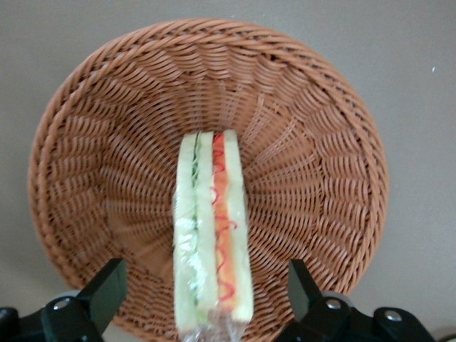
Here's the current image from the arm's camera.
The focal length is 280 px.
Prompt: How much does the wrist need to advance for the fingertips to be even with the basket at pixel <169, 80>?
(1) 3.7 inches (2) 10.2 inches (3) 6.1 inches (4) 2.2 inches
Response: 1

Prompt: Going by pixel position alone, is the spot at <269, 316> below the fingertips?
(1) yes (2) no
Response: 1

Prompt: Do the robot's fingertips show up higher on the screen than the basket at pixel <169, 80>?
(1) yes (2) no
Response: 2

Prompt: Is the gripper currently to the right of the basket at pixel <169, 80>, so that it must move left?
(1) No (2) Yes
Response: 2

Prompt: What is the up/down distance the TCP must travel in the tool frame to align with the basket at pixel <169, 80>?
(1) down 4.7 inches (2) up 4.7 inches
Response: 2

